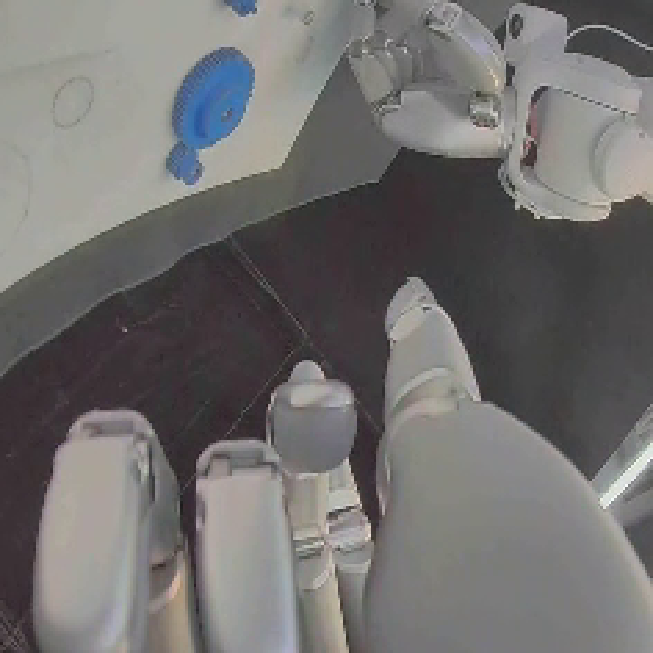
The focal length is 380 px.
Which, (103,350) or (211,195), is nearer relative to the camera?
(211,195)

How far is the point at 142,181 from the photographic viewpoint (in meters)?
0.254

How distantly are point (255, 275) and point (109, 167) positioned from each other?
0.806m

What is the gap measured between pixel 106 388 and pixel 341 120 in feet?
1.873

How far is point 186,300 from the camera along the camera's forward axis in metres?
0.861

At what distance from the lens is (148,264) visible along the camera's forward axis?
334mm

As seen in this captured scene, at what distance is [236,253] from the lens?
99.5cm

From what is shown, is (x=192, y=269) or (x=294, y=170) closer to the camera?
(x=294, y=170)

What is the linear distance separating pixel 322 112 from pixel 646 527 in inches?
119.69

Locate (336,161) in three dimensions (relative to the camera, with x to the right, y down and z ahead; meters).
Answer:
(0.009, -0.198, 0.559)

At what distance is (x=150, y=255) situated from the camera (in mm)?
328

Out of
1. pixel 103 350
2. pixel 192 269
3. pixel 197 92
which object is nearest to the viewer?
pixel 197 92

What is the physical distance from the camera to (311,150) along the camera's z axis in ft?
1.524

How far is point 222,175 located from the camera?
34.2 centimetres

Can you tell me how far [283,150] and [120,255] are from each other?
19.4cm

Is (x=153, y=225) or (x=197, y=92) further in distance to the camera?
(x=153, y=225)

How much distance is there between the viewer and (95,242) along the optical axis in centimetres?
25.1

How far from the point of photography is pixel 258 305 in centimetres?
101.1

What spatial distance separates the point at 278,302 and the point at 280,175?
2.038ft

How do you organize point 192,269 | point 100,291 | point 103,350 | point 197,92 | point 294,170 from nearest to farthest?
point 197,92
point 100,291
point 294,170
point 103,350
point 192,269

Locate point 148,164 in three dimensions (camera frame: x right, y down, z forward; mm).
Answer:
(-125, -93, 249)

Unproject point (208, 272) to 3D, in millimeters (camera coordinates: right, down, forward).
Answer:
(-289, -112, 924)

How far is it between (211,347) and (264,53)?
68.2cm
